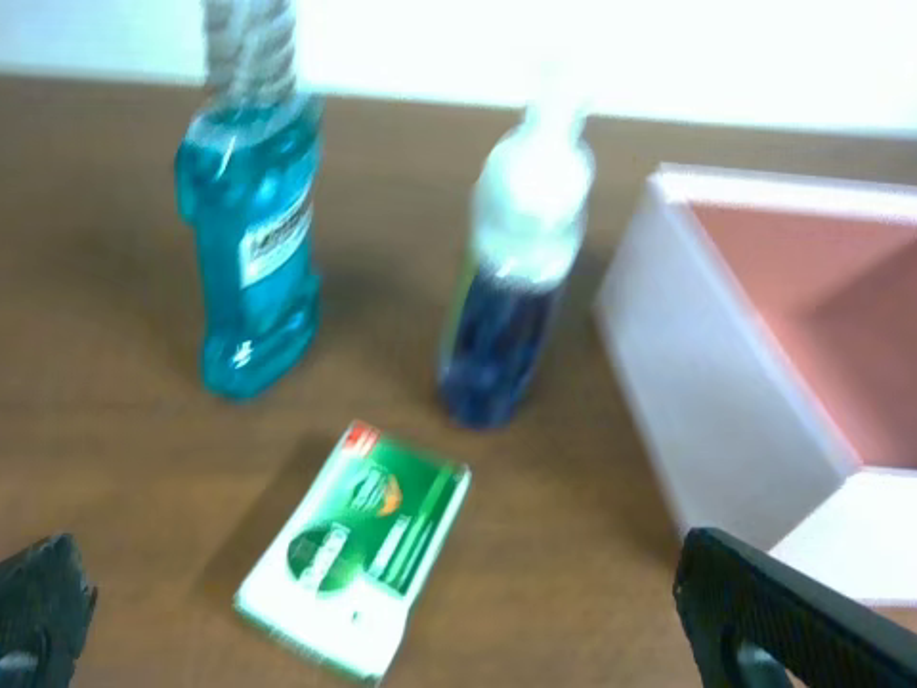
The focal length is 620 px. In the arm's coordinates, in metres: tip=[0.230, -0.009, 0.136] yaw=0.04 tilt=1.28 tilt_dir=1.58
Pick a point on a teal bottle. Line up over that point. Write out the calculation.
Teal bottle: at (249, 150)
Where the gripper would land: below the picture
Offset right in the picture ≈ -0.050 m
Offset up in the picture ≈ 0.170 m
Picture right, in the arm's axes = (cos(yaw), sin(yaw)) = (cos(0.04), sin(0.04)) = (0.999, 0.040)
Picture up, in the arm's axes = (-sin(yaw), cos(yaw)) = (-0.040, 0.999)
Move = offset right * picture right + offset up * picture up = -0.050 * (0.999, 0.040) + 0.170 * (-0.040, 0.999) = (-0.057, 0.168) m
Target = tip + move = (0.230, -0.009) + (-0.057, 0.168) = (0.173, 0.159) m
Distance to move = sqrt((-0.057)^2 + 0.168^2) = 0.177 m
Lined up before the move (within 0.02 m)? 0.177 >= 0.02, so no
